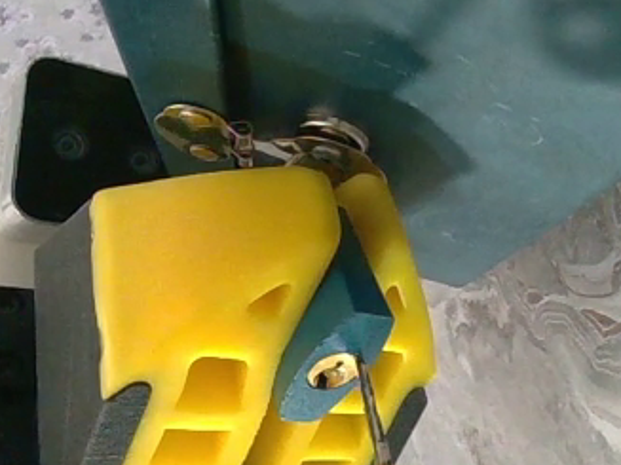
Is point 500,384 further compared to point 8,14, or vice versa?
point 8,14

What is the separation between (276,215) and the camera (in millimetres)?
105

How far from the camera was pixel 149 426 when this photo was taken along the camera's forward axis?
10.5cm

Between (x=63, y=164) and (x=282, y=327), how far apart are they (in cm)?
9.7

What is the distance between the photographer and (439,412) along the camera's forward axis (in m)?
0.427

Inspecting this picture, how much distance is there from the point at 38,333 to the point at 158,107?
47 millimetres

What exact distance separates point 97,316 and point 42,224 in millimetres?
76

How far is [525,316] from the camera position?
27.2 centimetres

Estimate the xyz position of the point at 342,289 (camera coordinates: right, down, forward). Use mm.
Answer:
(5, 8, 103)

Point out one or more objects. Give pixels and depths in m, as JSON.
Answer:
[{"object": "thin silver key", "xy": [376, 431], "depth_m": 0.106}]

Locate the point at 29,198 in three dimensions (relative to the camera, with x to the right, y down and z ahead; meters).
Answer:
(-0.063, -0.008, 0.174)

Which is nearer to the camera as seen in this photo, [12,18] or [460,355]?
[460,355]

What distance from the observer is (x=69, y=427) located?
0.370 feet

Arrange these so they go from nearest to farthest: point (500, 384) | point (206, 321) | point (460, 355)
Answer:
1. point (206, 321)
2. point (500, 384)
3. point (460, 355)

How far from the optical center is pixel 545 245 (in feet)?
0.808

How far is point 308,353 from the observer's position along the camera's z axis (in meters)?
0.104

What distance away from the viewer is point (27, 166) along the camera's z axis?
0.178 m

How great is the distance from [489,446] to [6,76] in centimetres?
66.3
